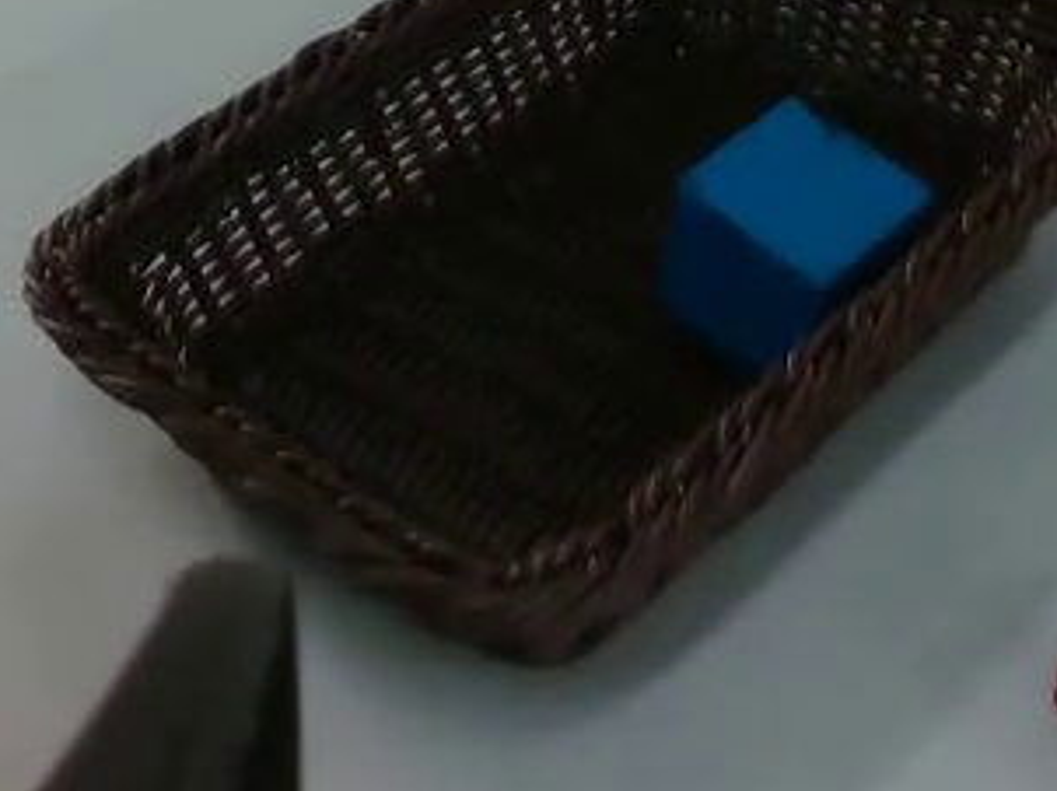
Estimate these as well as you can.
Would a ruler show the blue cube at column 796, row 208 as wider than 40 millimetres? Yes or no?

Yes

